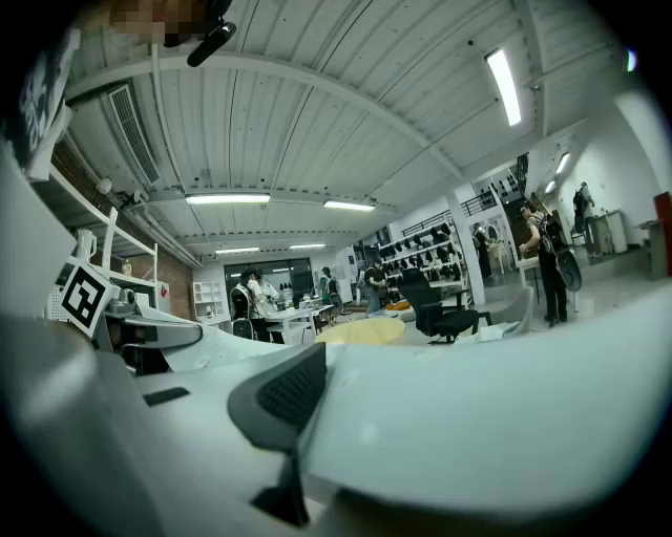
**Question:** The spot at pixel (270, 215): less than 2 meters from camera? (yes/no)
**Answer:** no

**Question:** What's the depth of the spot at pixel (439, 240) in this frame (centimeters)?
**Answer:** 296.3

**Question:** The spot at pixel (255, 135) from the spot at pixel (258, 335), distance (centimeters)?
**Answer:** 255.5

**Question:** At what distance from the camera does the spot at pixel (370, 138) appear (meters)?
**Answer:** 1.824

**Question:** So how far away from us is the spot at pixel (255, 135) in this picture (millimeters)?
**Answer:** 1425

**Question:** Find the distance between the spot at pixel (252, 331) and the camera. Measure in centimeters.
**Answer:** 184.4

